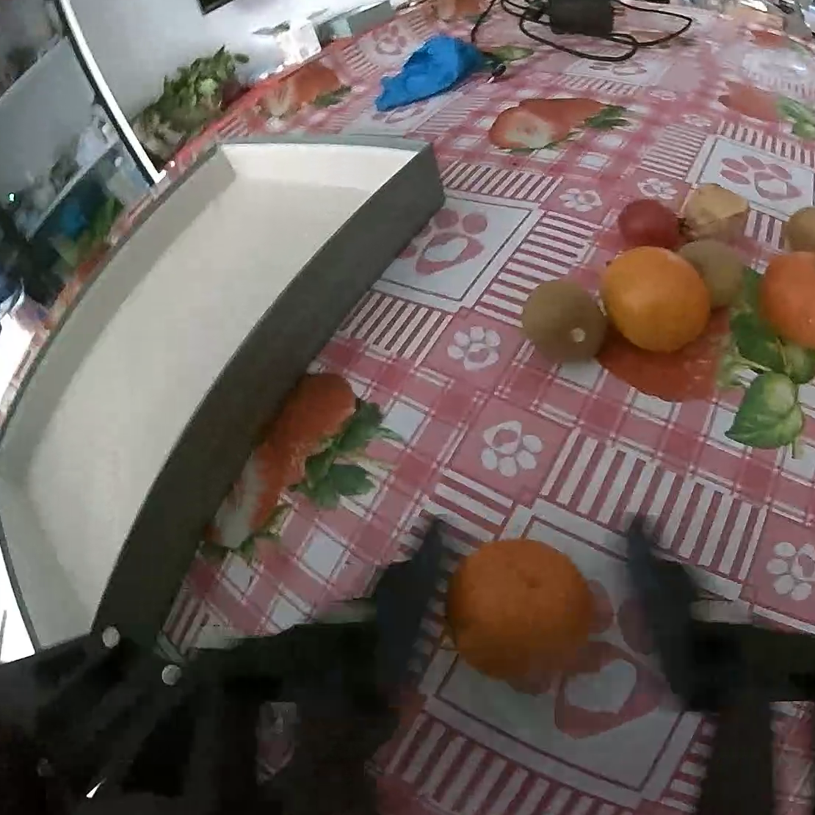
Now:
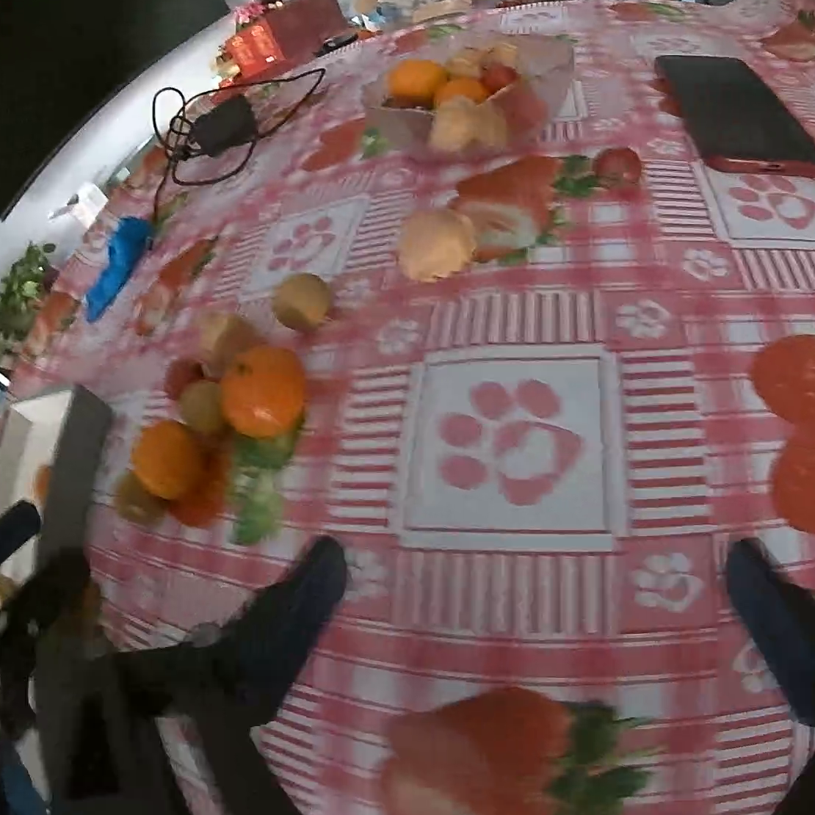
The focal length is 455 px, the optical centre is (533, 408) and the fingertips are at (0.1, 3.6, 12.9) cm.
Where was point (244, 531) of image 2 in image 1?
[757, 431]
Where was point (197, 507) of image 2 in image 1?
[663, 376]
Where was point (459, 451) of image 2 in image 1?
out of view
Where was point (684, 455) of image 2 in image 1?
out of view
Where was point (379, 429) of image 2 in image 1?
out of view
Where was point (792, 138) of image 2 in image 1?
out of view
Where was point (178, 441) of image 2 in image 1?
[700, 292]
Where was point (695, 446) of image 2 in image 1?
out of view
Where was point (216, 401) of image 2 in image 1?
[735, 275]
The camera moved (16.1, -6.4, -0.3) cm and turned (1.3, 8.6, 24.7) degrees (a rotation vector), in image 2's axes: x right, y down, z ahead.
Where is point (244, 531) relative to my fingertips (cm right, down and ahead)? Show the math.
Match in image 1: (757, 431)
Lens distortion: too large to triangulate
Estimated depth ≈ 14.7 cm
Right of the camera ≈ -11.3 cm
Down from the camera ≈ 4.8 cm
Offset = (right, down, depth) - fingertips = (-11.3, 4.8, 14.7) - (0.1, 3.6, 12.9) = (-11.4, 1.2, 1.8) cm
Would the fingertips close on that exact spot? no
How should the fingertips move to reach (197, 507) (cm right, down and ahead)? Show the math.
Match in image 1: (663, 376)
Lens distortion: too large to triangulate
Estimated depth ≈ 15.5 cm
Right of the camera ≈ -14.7 cm
Down from the camera ≈ 4.3 cm
Offset = (right, down, depth) - fingertips = (-14.7, 4.3, 15.5) - (0.1, 3.6, 12.9) = (-14.8, 0.7, 2.6) cm
Would the fingertips close on that exact spot? no
